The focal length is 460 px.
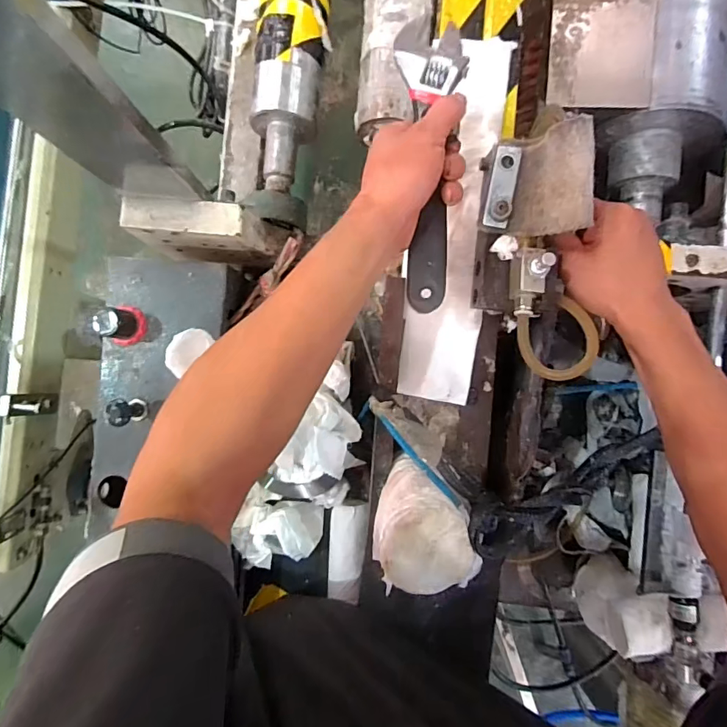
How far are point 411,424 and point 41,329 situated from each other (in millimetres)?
554

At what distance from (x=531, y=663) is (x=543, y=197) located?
1.407 meters

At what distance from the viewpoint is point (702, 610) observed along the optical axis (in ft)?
1.474

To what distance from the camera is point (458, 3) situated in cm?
45.0

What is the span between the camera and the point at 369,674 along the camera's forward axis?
1.064 feet

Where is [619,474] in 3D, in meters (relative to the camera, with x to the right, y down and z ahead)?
(0.347, 0.150, 0.622)

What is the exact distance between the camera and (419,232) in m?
0.358

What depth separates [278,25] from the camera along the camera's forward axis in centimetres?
46.4

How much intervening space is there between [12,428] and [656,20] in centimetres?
87.8

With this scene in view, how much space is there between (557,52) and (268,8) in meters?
0.297

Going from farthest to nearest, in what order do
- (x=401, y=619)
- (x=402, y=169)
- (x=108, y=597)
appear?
(x=401, y=619)
(x=402, y=169)
(x=108, y=597)

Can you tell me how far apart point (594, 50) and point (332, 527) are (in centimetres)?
55.1

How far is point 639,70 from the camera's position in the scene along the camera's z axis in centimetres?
44.1

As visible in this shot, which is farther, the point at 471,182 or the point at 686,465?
the point at 471,182

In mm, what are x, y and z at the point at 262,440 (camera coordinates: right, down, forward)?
(-66, 50, 298)

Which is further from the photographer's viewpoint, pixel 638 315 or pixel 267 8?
pixel 267 8

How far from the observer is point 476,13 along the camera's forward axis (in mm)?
449

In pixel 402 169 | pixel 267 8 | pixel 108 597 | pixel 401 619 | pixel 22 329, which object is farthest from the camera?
pixel 22 329

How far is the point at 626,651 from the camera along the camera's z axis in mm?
464

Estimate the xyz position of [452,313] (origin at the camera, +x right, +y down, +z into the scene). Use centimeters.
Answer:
(8.5, -4.7, 43.6)

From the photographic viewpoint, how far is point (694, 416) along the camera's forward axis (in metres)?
0.330

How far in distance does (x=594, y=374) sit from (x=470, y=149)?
1.057ft
